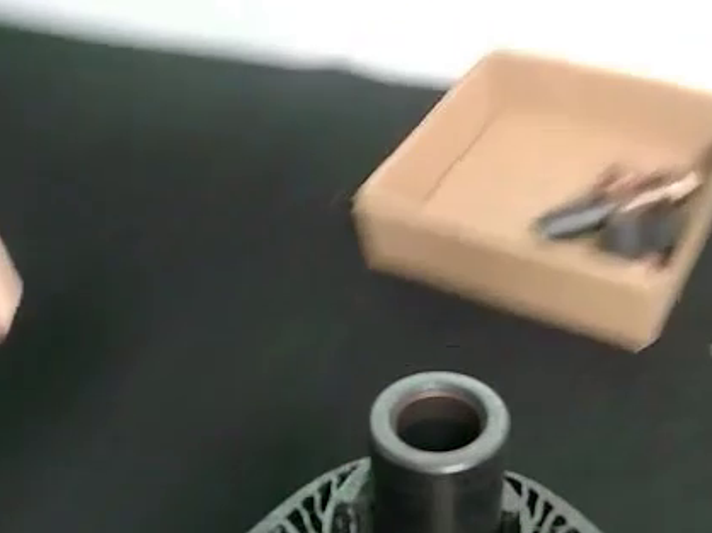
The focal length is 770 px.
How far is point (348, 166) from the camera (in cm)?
47.5
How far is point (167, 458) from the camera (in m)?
0.341
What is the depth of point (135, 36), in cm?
57.1
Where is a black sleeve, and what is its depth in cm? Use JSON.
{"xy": [438, 479], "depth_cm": 10.3}
